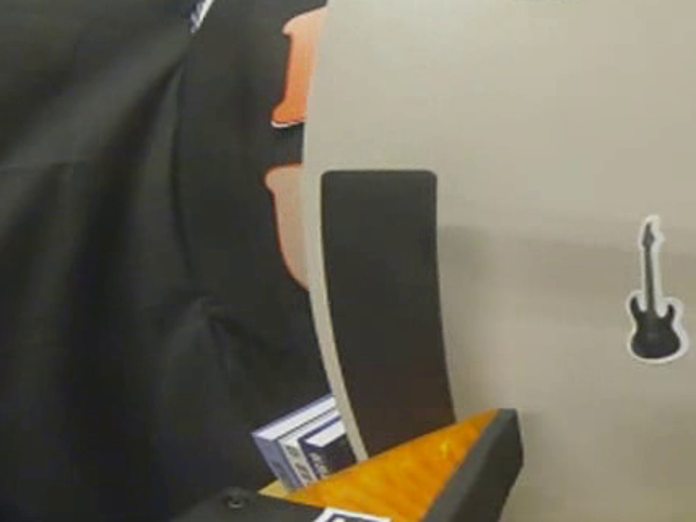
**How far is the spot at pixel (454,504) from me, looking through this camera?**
0.10 metres.

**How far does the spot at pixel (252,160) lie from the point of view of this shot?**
1.30 metres.

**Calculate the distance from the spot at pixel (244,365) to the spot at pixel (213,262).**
0.28 metres.

